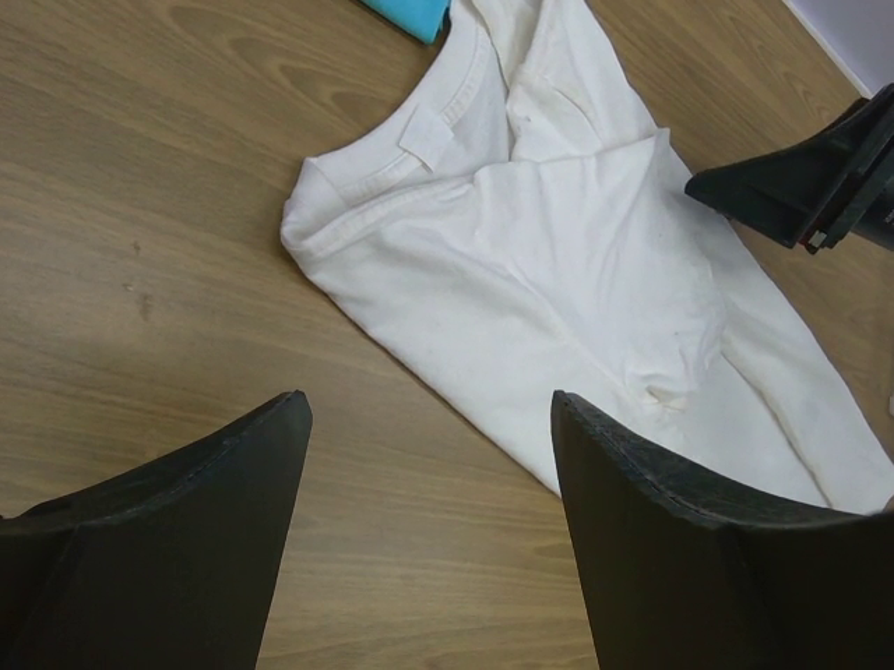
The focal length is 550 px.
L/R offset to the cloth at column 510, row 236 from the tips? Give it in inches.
Right by 1.6 inches.

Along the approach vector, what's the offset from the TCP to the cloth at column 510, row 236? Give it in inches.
6.6 inches.

